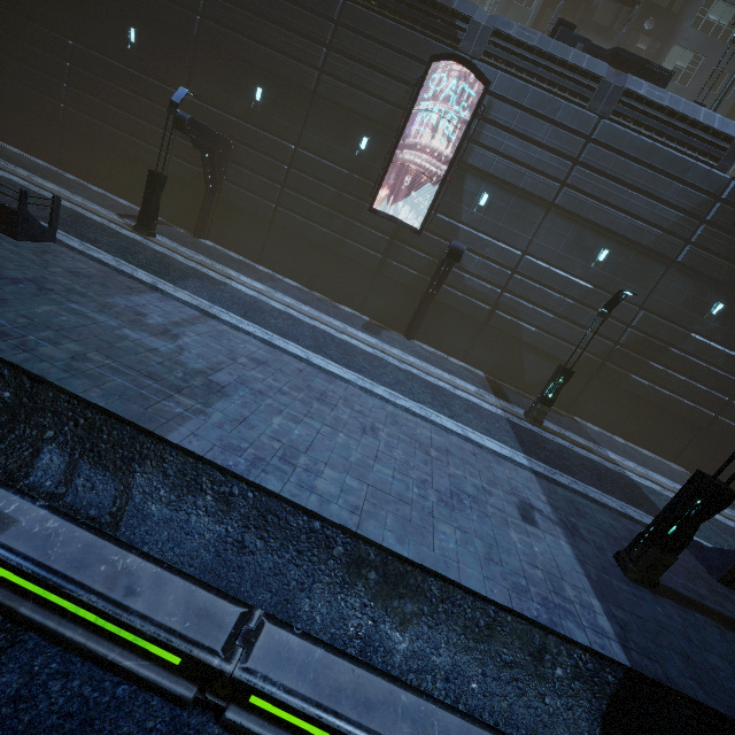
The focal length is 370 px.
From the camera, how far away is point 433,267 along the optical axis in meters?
18.0

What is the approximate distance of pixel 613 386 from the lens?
18.5m

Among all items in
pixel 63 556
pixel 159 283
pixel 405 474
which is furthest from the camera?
pixel 159 283

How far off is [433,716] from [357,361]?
30.3ft

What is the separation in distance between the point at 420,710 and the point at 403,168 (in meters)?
18.6

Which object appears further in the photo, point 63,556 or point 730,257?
point 730,257

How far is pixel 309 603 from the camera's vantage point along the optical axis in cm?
495

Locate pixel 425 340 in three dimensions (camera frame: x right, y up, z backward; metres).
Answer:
(3.04, 1.42, -19.28)

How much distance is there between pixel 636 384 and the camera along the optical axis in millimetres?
18062

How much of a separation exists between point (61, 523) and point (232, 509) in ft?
6.30

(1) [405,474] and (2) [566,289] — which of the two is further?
(2) [566,289]

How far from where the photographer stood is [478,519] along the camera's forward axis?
6934 millimetres

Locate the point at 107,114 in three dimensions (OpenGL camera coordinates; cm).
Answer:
(-1304, 1269, -1842)

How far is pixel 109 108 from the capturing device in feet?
60.1

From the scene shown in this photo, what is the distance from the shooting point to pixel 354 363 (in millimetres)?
11875

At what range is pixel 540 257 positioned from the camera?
57.0 feet

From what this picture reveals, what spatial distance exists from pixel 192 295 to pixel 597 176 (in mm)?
17189

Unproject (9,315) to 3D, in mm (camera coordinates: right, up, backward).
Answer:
(-6278, 917, -6449)

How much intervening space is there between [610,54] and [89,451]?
25234 millimetres

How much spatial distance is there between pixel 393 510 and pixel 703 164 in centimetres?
1967

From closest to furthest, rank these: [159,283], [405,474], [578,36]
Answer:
1. [405,474]
2. [159,283]
3. [578,36]

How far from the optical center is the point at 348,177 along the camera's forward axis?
57.4 feet

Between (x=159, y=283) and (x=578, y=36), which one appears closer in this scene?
(x=159, y=283)
